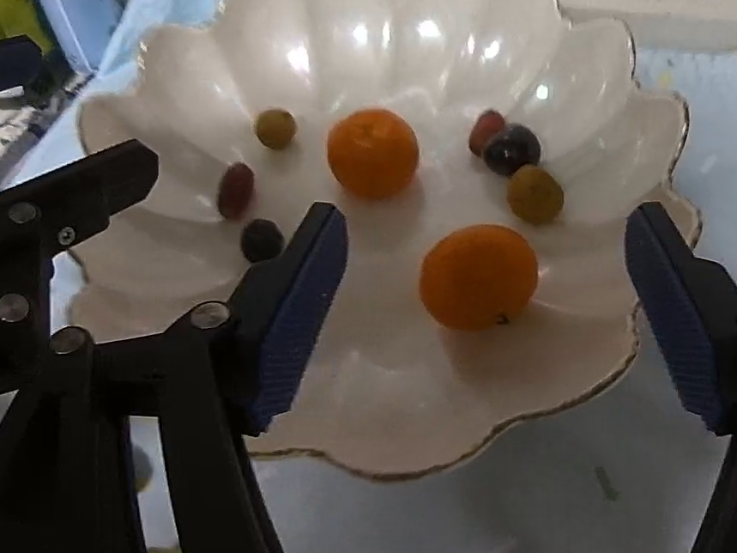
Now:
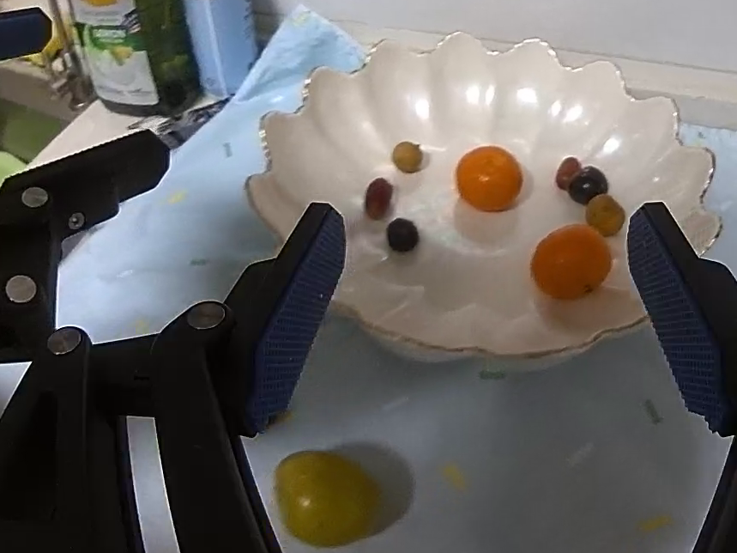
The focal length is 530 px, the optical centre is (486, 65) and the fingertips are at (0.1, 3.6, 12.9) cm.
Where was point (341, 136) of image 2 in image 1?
[191, 110]
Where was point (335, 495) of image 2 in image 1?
out of view
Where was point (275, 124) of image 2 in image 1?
[95, 109]
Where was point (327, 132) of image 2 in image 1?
[173, 108]
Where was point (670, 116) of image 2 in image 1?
[622, 47]
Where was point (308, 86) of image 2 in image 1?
[144, 52]
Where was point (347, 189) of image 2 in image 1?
[198, 181]
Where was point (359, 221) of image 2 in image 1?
[208, 225]
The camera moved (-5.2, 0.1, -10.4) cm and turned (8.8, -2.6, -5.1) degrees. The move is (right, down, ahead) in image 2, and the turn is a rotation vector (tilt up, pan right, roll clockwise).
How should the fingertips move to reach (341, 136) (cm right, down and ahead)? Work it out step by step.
Same point in image 1: (191, 110)
Lens distortion: too large to triangulate
Estimated depth ≈ 37.0 cm
Right of the camera ≈ -10.5 cm
Down from the camera ≈ 5.1 cm
Offset = (right, down, depth) − fingertips = (-10.5, 5.1, 37.0) − (0.1, 3.6, 12.9) = (-10.6, 1.5, 24.1) cm
Between the fingers? no
